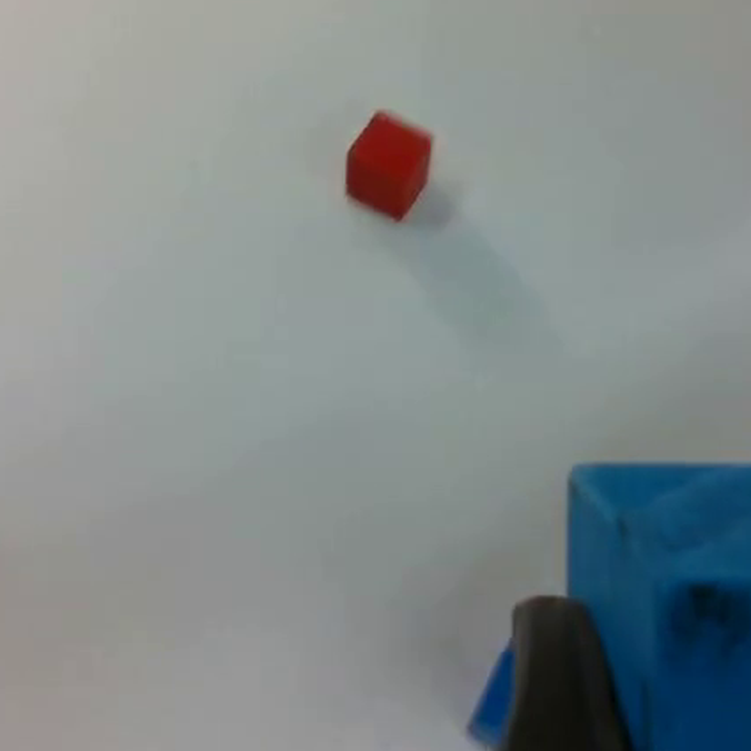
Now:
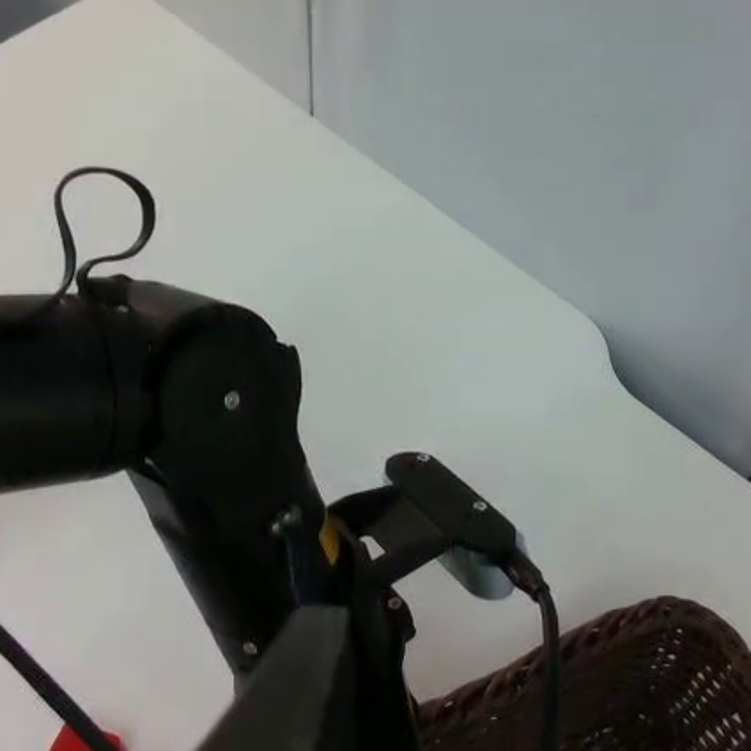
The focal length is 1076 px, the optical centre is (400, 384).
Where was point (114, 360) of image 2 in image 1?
moved
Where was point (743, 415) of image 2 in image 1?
out of view
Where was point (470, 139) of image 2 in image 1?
out of view
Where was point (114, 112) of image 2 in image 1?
out of view
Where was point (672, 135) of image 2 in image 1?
out of view
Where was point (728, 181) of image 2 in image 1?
out of view
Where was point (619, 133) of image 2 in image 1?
out of view
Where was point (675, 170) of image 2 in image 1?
out of view
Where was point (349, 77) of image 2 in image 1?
out of view
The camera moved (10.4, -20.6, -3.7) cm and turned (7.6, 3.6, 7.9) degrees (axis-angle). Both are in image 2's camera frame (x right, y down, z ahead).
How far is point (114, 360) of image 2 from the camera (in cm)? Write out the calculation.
Same point in image 1: it moved, so can't triangulate
Depth ≈ 30.0 cm
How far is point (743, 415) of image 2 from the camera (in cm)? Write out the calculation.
Same point in image 1: out of view, so can't triangulate
Depth ≈ 66.4 cm
